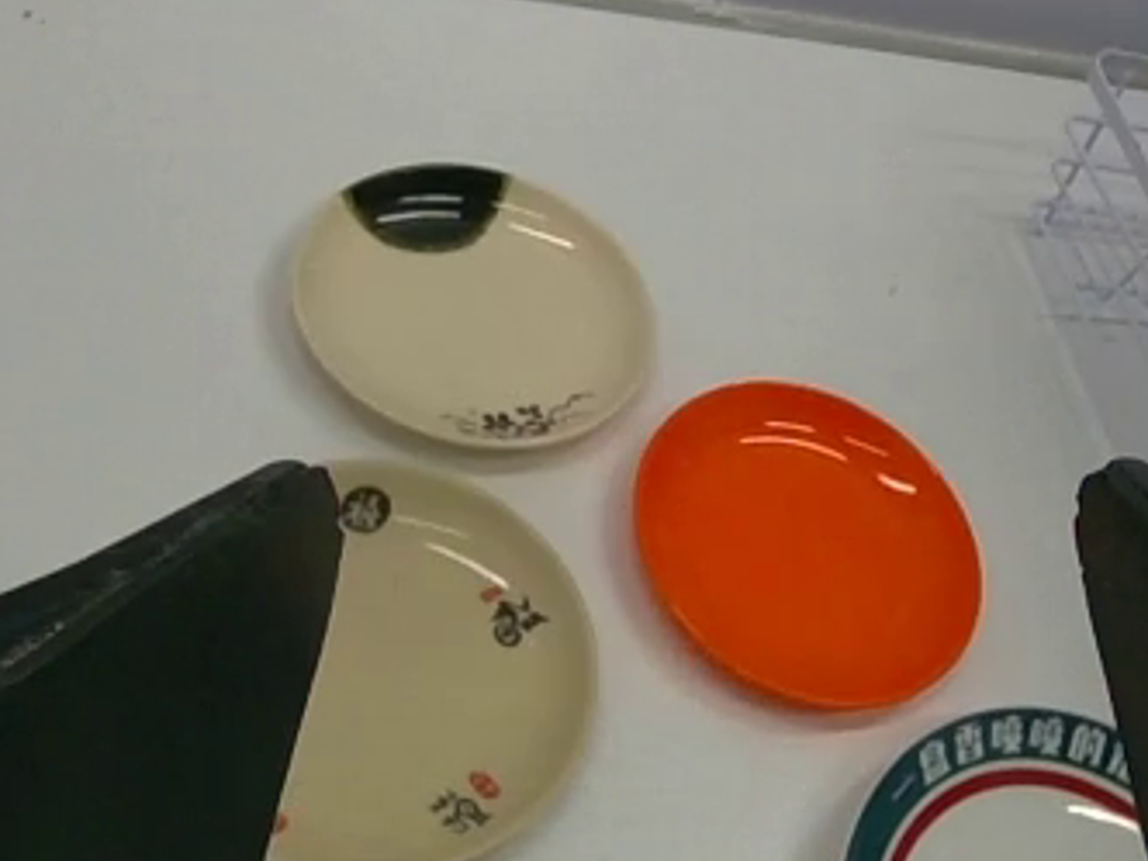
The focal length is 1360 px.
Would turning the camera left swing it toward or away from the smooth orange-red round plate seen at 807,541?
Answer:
Away from
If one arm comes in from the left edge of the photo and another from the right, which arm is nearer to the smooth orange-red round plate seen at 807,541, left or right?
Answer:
Right
